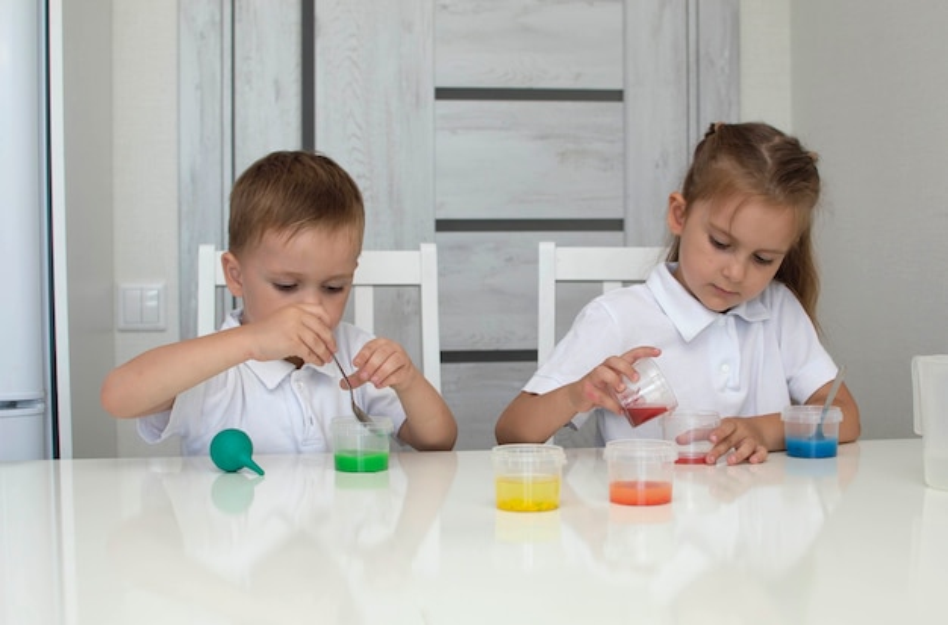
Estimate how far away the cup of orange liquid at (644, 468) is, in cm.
100.2
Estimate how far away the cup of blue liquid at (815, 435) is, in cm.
134.4
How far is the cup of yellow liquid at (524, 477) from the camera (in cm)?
97.8
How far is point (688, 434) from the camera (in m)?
1.30
